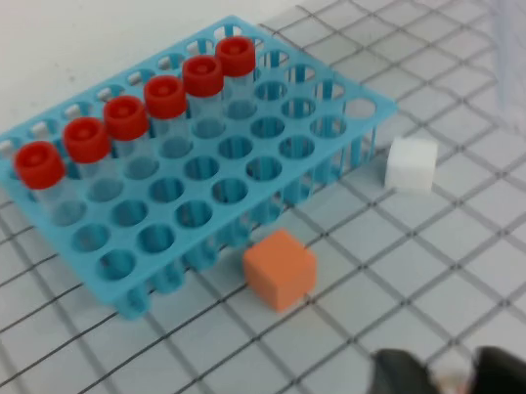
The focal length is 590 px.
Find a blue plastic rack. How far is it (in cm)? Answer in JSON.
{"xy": [166, 222], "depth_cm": 40.7}
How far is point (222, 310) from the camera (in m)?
0.415
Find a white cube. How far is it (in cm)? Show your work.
Pixel: (412, 160)
Endpoints: (407, 189), (415, 138)
Span in pixels = √((415 - 407)² + (189 - 138)²) = 52 px
Physical span ≈ 4.0 cm
Depth = focal length × physical span / span in pixels = 590 × 4.0 / 52 = 45.4 cm
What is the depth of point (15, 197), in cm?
44.2
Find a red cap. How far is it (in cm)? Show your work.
Pixel: (203, 78)
Endpoints: (203, 55), (203, 97)
Span in pixels = 97 - 55 = 42 px
Physical span ≈ 3.2 cm
Depth = focal length × physical span / span in pixels = 590 × 3.2 / 42 = 45.0 cm
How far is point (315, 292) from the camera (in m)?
0.415
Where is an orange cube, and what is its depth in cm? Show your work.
Pixel: (279, 266)
Endpoints: (260, 242), (302, 295)
Span in pixels = √((302 - 260)² + (295 - 242)²) = 68 px
Physical span ≈ 4.7 cm
Depth = focal length × physical span / span in pixels = 590 × 4.7 / 68 = 40.8 cm
